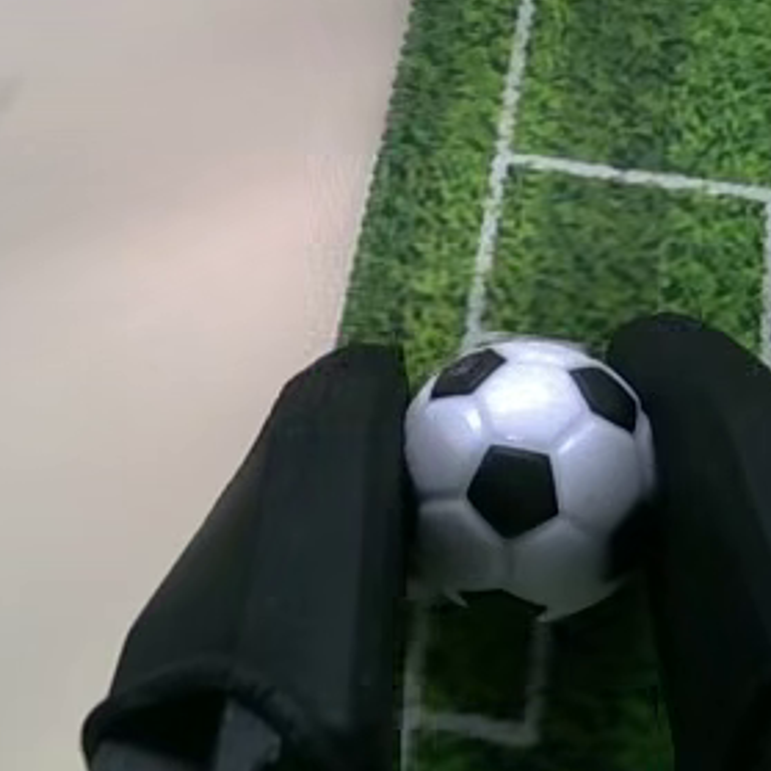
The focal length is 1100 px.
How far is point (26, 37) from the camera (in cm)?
13.1
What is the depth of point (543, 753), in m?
0.092
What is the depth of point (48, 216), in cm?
12.2
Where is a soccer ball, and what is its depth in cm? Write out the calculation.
Pixel: (526, 476)
Edges: (530, 341), (530, 601)
Span in pixels = 601 - 341 = 260 px
Actual span: about 2.0 cm
Depth = focal length * actual span / span in pixels = 1100 * 2.0 / 260 = 8.5 cm
